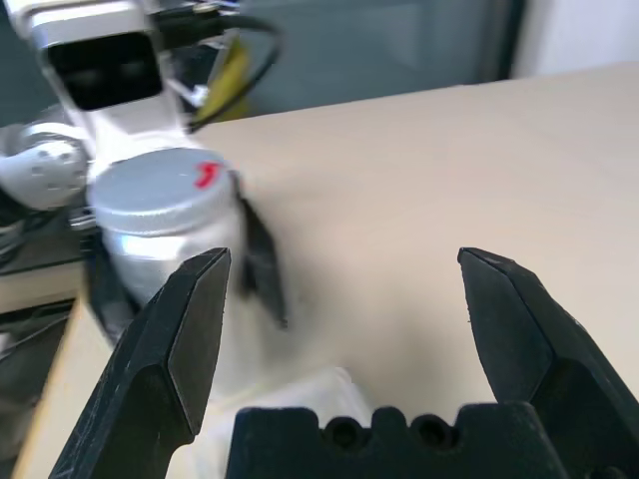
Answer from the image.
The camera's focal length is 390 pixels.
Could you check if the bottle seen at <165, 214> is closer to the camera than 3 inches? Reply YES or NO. NO
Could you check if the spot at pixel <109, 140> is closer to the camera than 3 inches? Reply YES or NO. NO
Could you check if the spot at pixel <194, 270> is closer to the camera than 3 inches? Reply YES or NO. NO
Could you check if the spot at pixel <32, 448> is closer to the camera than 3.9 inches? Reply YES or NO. NO
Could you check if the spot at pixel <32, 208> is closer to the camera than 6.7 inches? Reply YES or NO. NO
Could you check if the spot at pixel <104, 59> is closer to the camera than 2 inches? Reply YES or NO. NO
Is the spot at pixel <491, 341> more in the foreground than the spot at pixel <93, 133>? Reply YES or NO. YES
